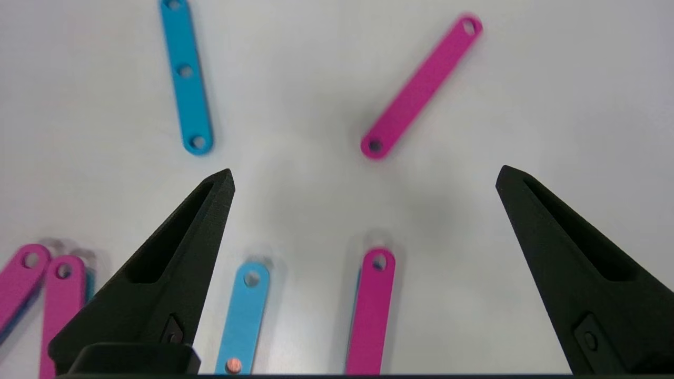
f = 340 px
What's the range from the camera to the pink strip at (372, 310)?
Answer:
approx. 203 mm
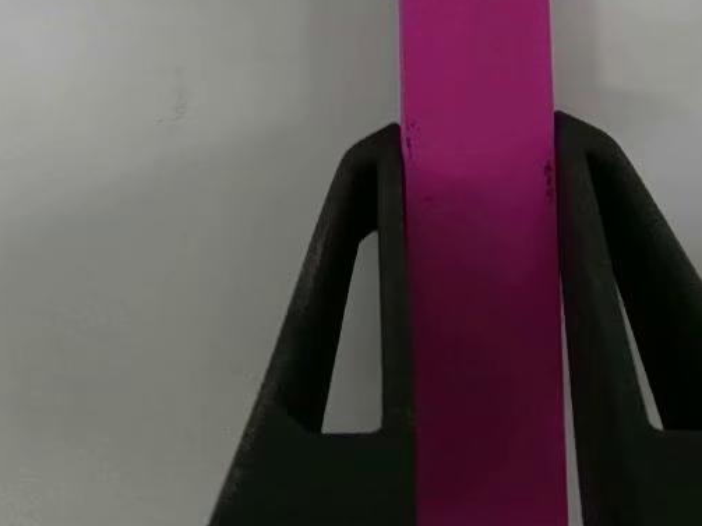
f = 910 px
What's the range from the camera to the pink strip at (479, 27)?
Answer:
approx. 117 mm
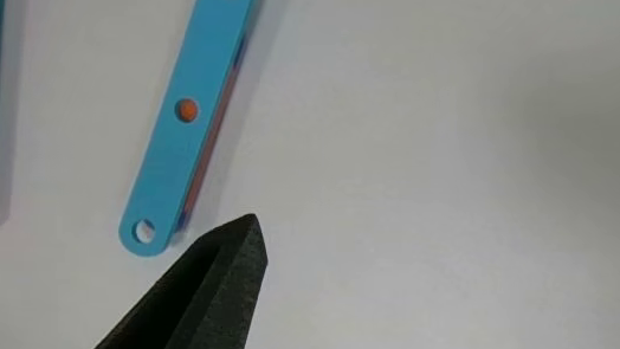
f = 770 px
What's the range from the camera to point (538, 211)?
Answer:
approx. 287 mm
